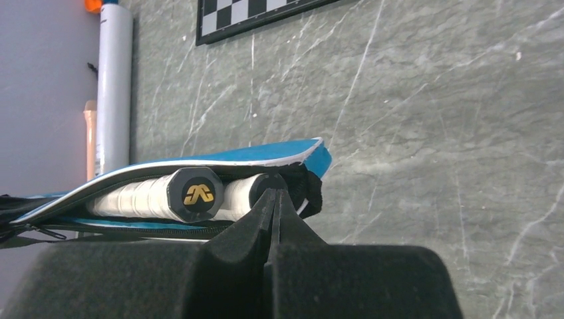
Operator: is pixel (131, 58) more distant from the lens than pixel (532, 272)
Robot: Yes.
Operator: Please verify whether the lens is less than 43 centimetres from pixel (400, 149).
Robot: Yes.
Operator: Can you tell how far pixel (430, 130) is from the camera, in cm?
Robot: 31.7 centimetres.
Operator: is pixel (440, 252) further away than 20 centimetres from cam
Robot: Yes.
